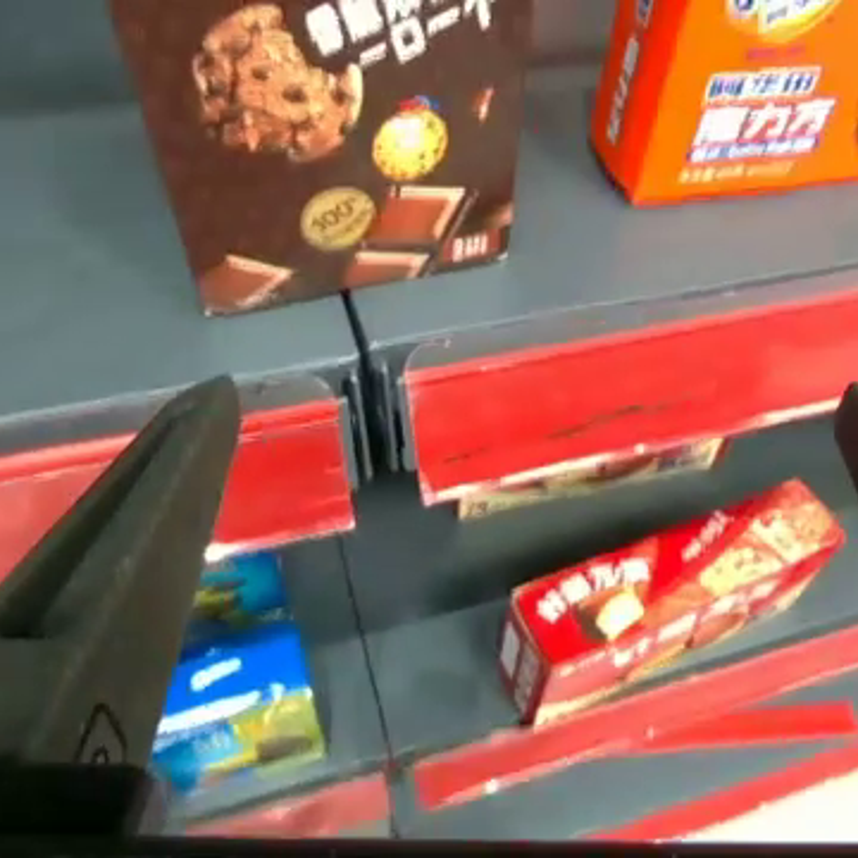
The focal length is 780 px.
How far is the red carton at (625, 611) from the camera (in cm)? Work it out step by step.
True size ≈ 20.0 cm
Edge pixels: (502, 672), (831, 510)
Size in pixels = sqrt((831 - 502)^2 + (672 - 510)^2) = 367 px
Distance = focal length * true size / size in pixels = 780 * 20.0 / 367 = 42.5 cm
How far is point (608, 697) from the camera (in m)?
0.434
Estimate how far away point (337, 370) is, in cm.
20.0
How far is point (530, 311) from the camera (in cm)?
20.6
